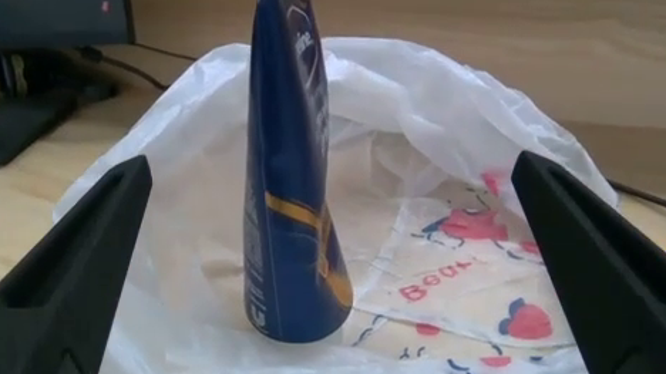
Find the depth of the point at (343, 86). approx. 30.7 centimetres
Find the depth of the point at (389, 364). approx. 20.2 centimetres
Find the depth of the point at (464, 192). approx. 35.7 centimetres
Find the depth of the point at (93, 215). approx. 9.4 centimetres
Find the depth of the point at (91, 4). approx. 43.4 centimetres
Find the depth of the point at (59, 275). approx. 8.2 centimetres
